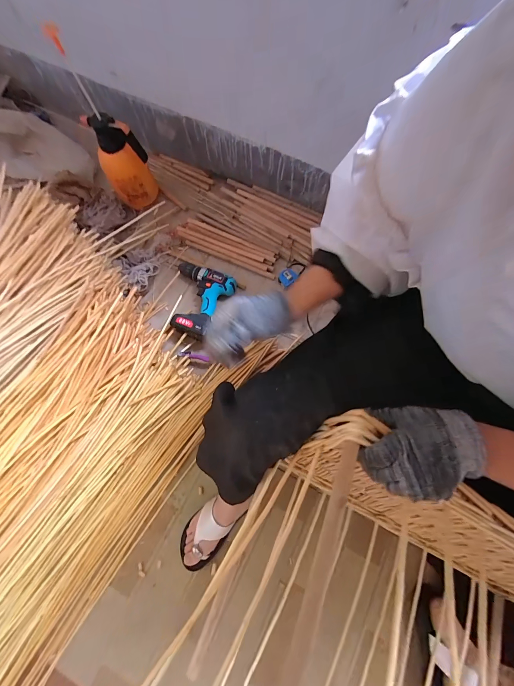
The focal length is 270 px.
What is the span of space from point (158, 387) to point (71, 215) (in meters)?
0.464

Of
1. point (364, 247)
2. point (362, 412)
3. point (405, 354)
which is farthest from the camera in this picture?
point (405, 354)

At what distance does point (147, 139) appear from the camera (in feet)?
2.869

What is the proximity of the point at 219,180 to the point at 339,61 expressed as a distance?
1.727ft

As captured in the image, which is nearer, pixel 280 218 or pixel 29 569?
pixel 29 569

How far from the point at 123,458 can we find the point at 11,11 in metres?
1.128

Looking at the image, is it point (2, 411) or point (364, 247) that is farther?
point (2, 411)

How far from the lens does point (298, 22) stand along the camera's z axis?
1.218ft

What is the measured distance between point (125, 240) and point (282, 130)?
53.1 centimetres

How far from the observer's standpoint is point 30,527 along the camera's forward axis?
591 mm

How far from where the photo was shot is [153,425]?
66.5 centimetres

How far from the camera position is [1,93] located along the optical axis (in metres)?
0.844

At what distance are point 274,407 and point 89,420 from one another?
0.530 meters

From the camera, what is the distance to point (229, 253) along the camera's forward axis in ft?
2.789

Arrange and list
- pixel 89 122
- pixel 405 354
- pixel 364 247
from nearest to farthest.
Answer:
pixel 364 247 → pixel 405 354 → pixel 89 122

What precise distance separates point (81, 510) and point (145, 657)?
1.127ft

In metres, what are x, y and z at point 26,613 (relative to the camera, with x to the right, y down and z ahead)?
(-0.494, 0.580, 0.577)

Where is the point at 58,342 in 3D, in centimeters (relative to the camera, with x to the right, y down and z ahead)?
(-48.0, -0.2, 65.2)

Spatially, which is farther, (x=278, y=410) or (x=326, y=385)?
(x=326, y=385)

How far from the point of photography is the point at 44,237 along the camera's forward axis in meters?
0.648

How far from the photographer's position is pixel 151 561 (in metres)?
0.637

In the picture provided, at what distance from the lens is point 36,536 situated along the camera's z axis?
594mm

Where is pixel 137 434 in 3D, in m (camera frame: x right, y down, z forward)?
(-0.290, 0.223, 0.654)
